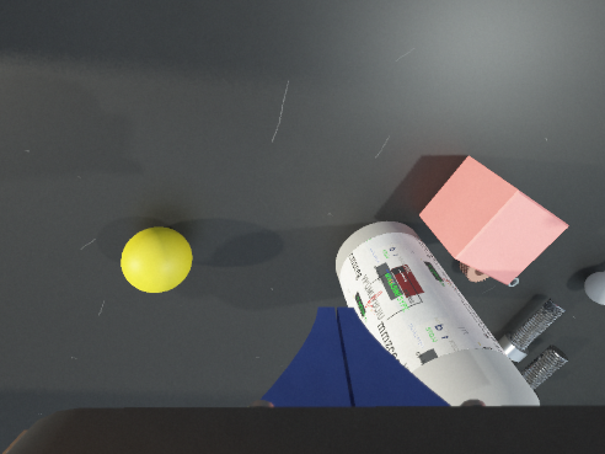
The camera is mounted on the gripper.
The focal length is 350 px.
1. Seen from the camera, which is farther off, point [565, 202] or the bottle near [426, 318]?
point [565, 202]
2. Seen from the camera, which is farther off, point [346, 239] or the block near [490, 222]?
point [346, 239]
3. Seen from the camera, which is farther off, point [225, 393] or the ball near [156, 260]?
point [225, 393]
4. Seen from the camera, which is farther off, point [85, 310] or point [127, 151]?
point [85, 310]
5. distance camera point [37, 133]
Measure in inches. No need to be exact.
8
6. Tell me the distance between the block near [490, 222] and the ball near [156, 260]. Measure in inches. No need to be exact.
8
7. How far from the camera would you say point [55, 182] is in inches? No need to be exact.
8
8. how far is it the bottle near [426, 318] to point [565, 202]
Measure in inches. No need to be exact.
7
